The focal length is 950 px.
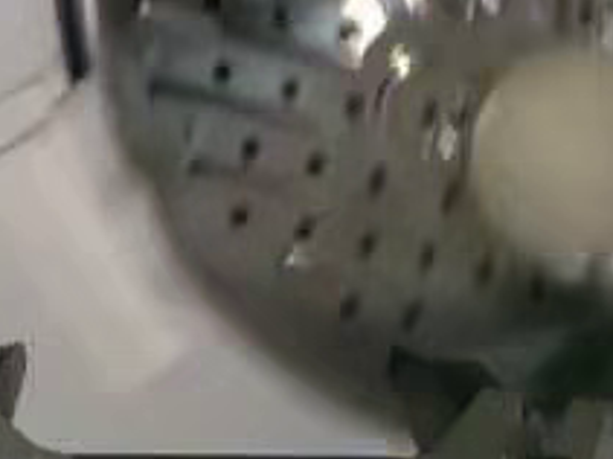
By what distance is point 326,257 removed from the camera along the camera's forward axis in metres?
0.352

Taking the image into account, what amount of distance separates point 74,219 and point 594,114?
0.568 feet

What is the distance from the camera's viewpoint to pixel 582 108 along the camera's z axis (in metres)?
0.325

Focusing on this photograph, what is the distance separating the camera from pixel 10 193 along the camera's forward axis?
10.27 inches

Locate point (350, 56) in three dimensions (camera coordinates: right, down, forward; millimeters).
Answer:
(15, -61, 338)

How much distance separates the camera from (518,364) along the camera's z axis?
0.366 metres

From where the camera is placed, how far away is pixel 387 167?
1.152ft

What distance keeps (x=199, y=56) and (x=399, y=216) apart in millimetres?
95

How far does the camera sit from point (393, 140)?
349 mm

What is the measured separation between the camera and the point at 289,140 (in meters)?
0.338

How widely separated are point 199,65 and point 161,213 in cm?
7.6

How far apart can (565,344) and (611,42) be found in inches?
4.45

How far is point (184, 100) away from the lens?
322 mm

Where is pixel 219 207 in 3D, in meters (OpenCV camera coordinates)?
(-0.031, -0.008, 0.334)

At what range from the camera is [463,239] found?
36.5 centimetres

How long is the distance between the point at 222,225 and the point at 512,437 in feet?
0.566

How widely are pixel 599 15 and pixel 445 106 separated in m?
0.069

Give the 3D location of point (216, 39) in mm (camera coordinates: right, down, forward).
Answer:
(-31, -65, 321)
